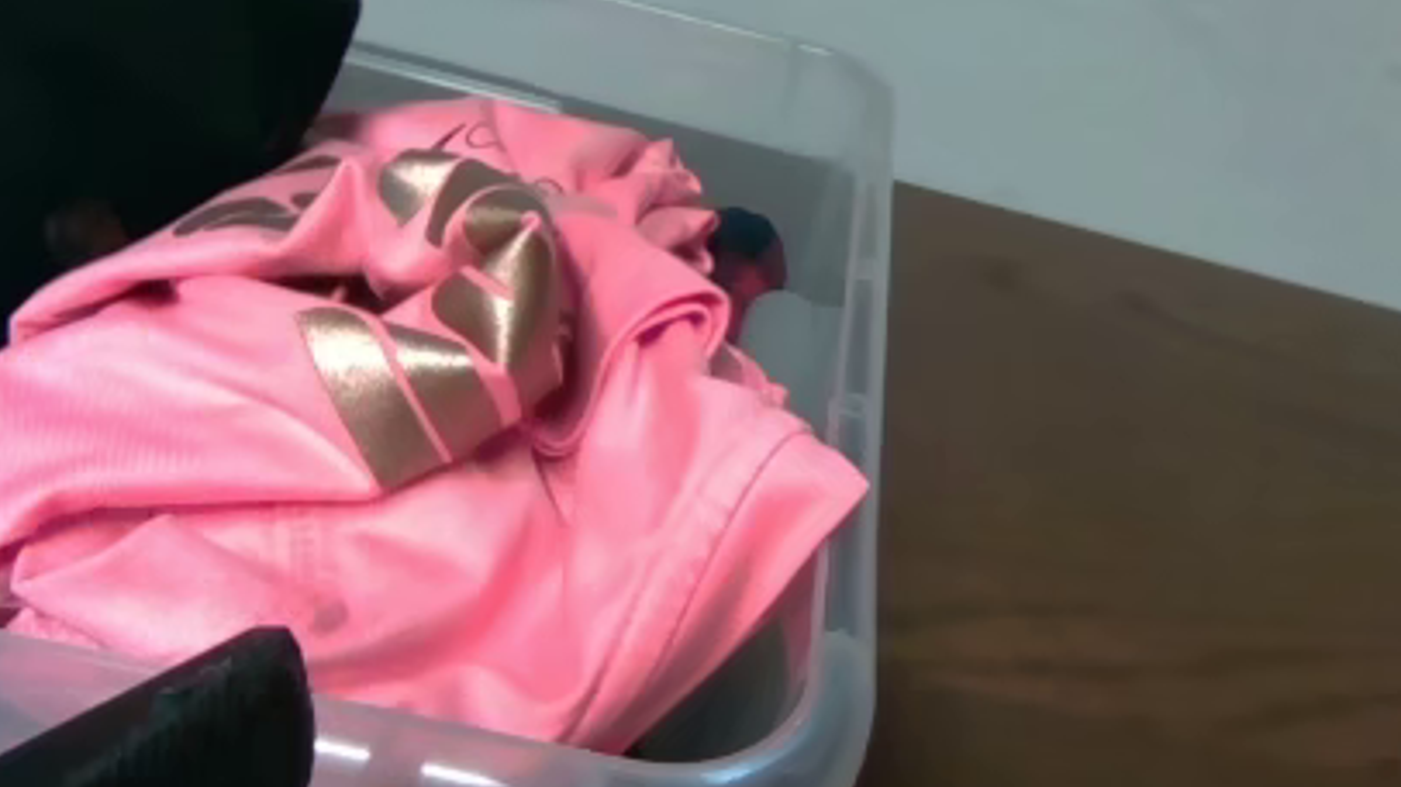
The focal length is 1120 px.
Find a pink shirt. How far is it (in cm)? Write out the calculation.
Position in the image: (384, 495)
Opposite edges: (16, 317), (864, 491)
Size in the image = sqrt((864 - 16)^2 + (491 - 317)^2) = 866 px
True size: about 12.9 cm
Depth = focal length * true size / size in the image = 1120 * 12.9 / 866 = 16.7 cm
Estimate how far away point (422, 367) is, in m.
0.158
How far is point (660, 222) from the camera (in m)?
0.268
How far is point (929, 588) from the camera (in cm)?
36.3
